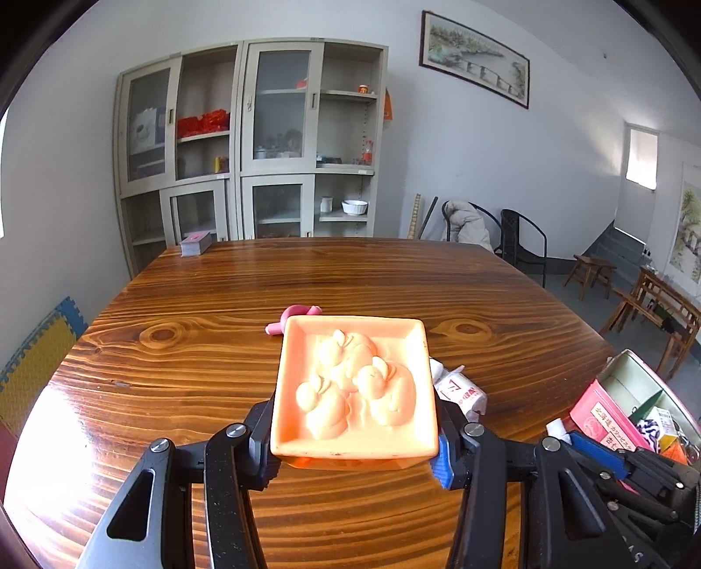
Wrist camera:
- Check: the surface at (499, 164) nearer than 1.3 m to camera? Write 1 for yes and 0 for no.
- 0
- Estimate the camera's range to the surface at (220, 141).
- Around 1.23 m.
- Let me check the distance from the surface at (499, 164) to the surface at (512, 110).
- Estimated: 0.57 m.
- Let me know the depth of the surface at (462, 286).
- 0.49 m from the camera.
- Estimate how far from the lens the surface at (576, 256) is.
- It's about 2.22 m away.
- Checking: how far is the surface at (314, 523) from my camera right now?
- Somewhere near 0.14 m.
- How far is the surface at (512, 110) from where the picture was taken?
- 1.57 m or so.
- The surface at (449, 230) — depth?
- Close to 1.71 m.
